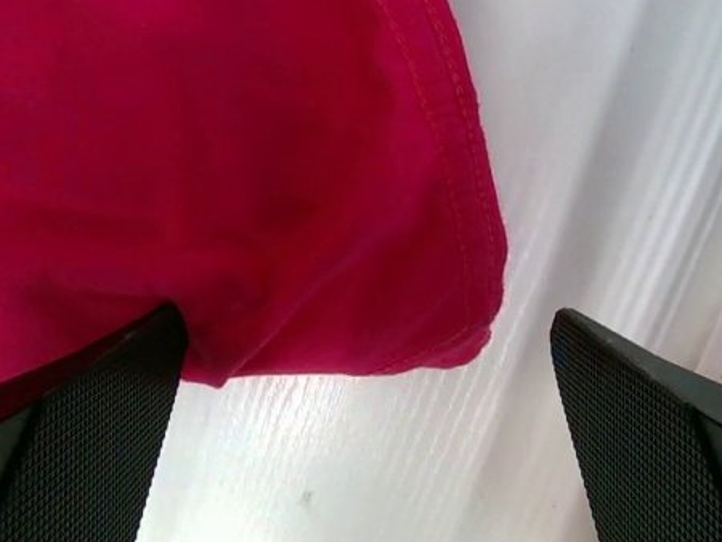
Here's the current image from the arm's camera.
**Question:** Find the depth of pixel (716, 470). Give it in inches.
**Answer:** 3.0 in

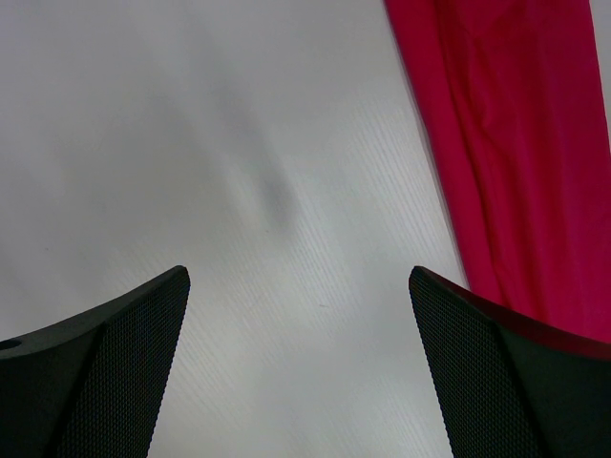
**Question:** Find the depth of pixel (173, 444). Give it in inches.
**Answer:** 11.7 in

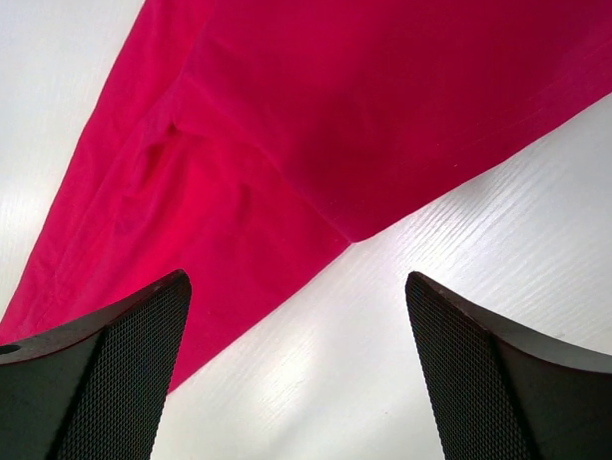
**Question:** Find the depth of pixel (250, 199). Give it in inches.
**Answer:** 8.8 in

